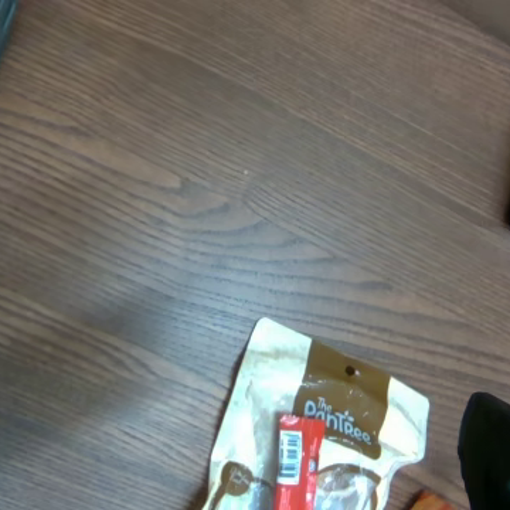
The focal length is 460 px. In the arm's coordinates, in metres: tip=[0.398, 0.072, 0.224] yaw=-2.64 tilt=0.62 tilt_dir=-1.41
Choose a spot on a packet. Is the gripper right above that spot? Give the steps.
Packet: pixel (301, 380)
Going straight down, the gripper lands at: (130, 344)
Offset right in the picture ≈ 0.119 m
Offset up in the picture ≈ -0.025 m
Picture right, in the arm's axes = (cos(yaw), sin(yaw)) = (cos(-2.64), sin(-2.64)) = (-0.877, -0.481)
Picture up, in the arm's axes = (-sin(yaw), cos(yaw)) = (0.481, -0.877)
Move = offset right × picture right + offset up × picture up = 0.119 × (-0.877, -0.481) + (-0.025) × (0.481, -0.877) = (-0.116, -0.035) m
New position = tip + move = (0.398, 0.072) + (-0.116, -0.035) = (0.282, 0.037) m
Length of the move = √((-0.116)² + (-0.035)²) = 0.121 m
Lined up (within 0.02 m)? 0.121 ≥ 0.02, so no
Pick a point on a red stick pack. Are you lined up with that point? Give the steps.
Red stick pack: pixel (301, 429)
Going straight down, the gripper lands at: (130, 344)
Offset right in the picture ≈ 0.111 m
Offset up in the picture ≈ -0.055 m
Picture right, in the arm's axes = (cos(yaw), sin(yaw)) = (cos(-2.64), sin(-2.64)) = (-0.877, -0.481)
Picture up, in the arm's axes = (-sin(yaw), cos(yaw)) = (0.481, -0.877)
Move = offset right × picture right + offset up × picture up = 0.111 × (-0.877, -0.481) + (-0.055) × (0.481, -0.877) = (-0.124, -0.005) m
New position = tip + move = (0.398, 0.072) + (-0.124, -0.005) = (0.274, 0.067) m
Length of the move = √((-0.124)² + (-0.005)²) = 0.124 m
Lined up (within 0.02 m)? 0.124 ≥ 0.02, so no
